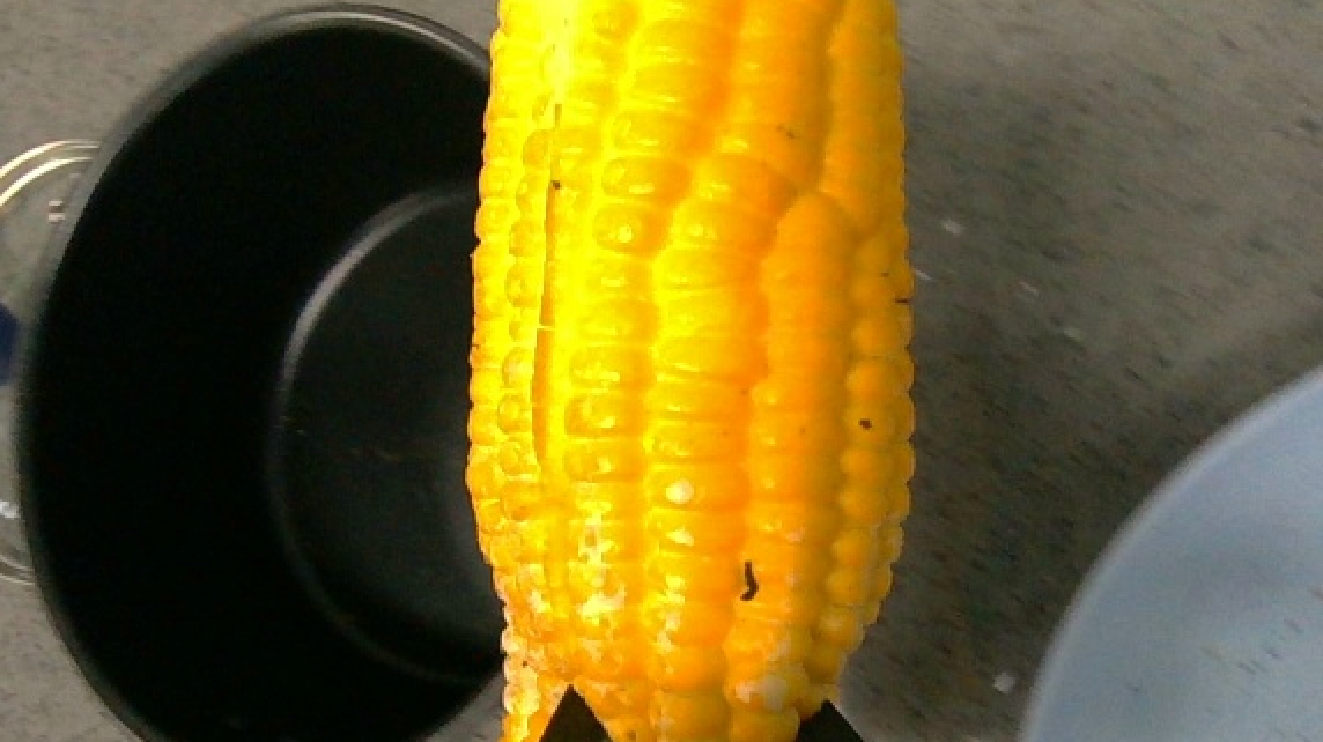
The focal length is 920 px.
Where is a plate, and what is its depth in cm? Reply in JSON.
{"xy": [1171, 738], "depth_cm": 18.4}
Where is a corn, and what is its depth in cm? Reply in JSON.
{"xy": [688, 477], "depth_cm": 8.0}
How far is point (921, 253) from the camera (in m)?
0.219
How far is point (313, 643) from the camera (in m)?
0.273
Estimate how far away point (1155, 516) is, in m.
0.165
